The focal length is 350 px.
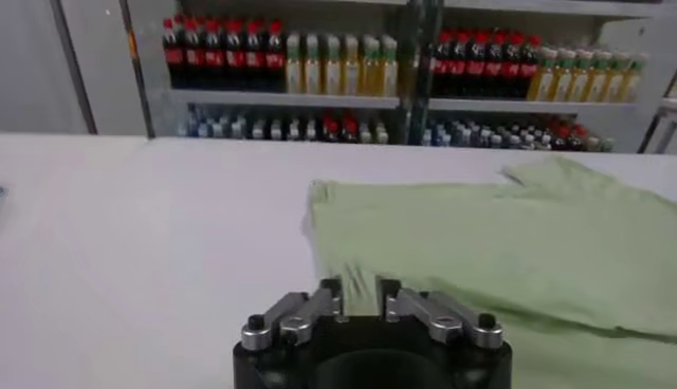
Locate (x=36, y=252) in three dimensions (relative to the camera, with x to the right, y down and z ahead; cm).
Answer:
(-31.5, 5.4, 36.0)

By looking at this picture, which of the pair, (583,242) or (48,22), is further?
(48,22)

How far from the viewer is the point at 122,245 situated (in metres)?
0.38

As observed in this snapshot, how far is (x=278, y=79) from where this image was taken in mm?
1310

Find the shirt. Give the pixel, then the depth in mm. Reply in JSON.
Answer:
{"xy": [477, 233], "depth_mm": 443}

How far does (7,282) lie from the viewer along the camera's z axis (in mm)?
322

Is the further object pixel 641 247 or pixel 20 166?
pixel 20 166

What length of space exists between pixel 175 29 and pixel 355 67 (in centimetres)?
65.0

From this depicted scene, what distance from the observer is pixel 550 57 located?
132.0cm

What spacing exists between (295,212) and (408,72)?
38.54 inches

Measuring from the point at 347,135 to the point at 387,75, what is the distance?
273mm

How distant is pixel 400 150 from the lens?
65.8 cm

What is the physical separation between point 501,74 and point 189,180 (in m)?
1.26

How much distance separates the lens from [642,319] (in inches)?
13.07

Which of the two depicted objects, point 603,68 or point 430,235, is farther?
point 603,68

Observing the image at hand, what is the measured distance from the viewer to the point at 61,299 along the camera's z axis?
1.016ft

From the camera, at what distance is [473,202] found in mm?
508

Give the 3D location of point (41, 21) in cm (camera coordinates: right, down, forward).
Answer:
(-144.2, -86.7, 168.3)
